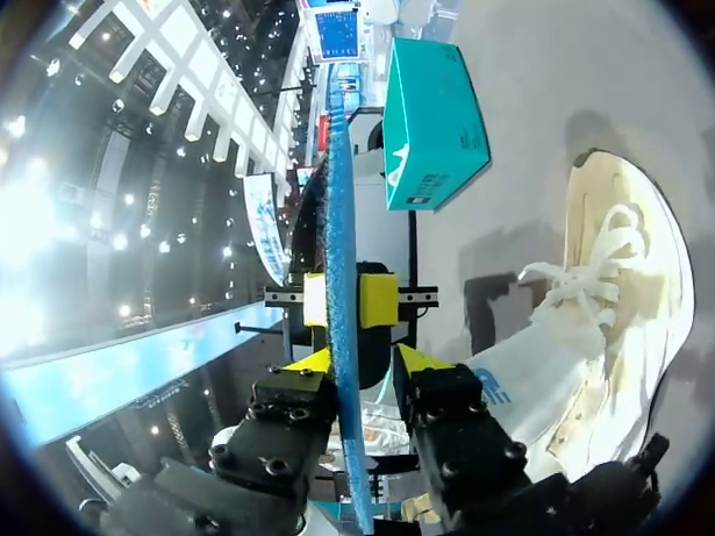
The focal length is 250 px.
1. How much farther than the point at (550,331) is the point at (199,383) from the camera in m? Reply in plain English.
4.61 m behind.
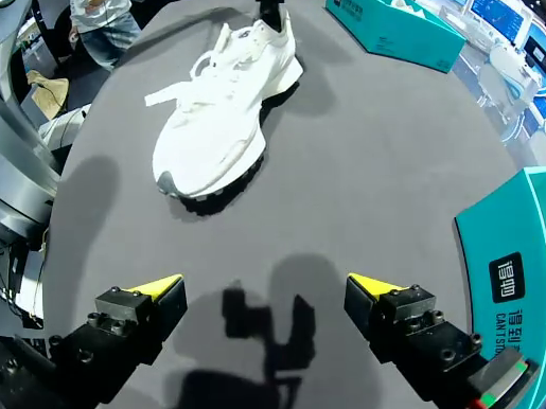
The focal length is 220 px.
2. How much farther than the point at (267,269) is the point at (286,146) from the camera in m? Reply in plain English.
0.06 m behind.
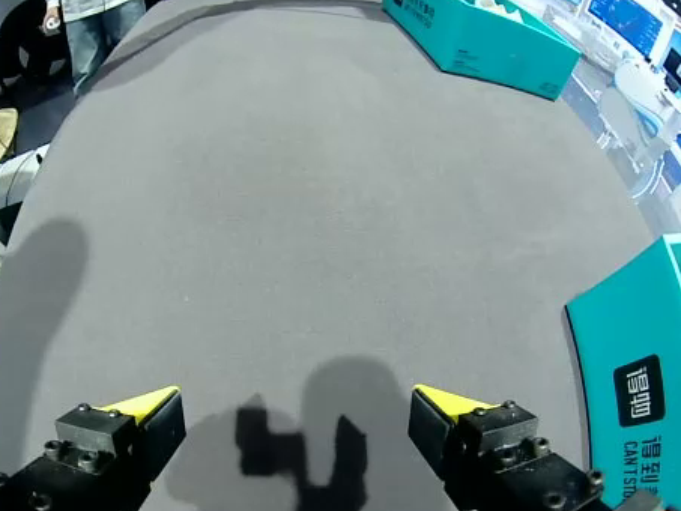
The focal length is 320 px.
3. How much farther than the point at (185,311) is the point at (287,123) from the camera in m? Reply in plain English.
0.12 m behind.
